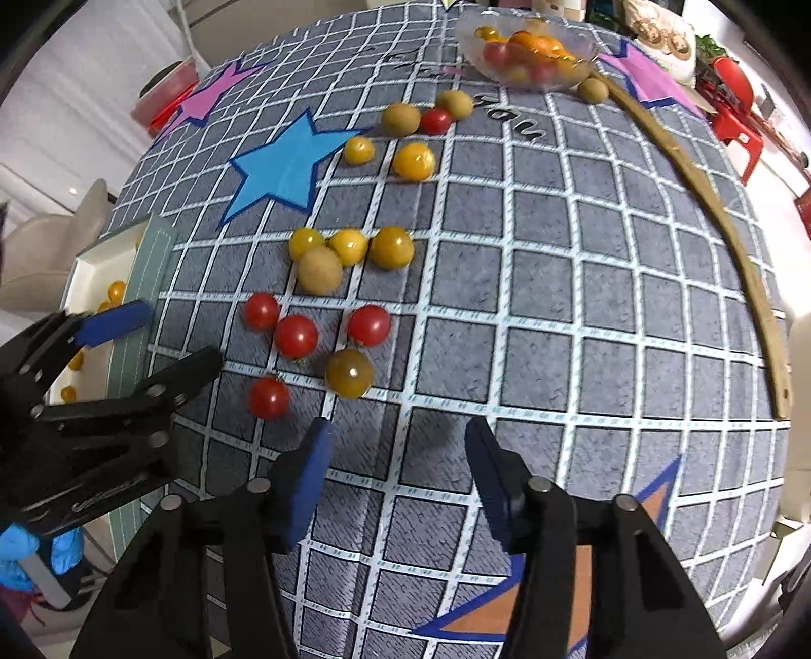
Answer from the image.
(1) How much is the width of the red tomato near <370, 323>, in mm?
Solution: 20mm, roughly.
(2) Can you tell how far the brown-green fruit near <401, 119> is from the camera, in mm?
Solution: It's roughly 166mm from the lens.
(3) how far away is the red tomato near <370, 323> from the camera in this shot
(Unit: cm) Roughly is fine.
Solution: Looks like 14cm.
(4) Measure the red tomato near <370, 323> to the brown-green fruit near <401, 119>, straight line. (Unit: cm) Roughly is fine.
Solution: Looks like 14cm.
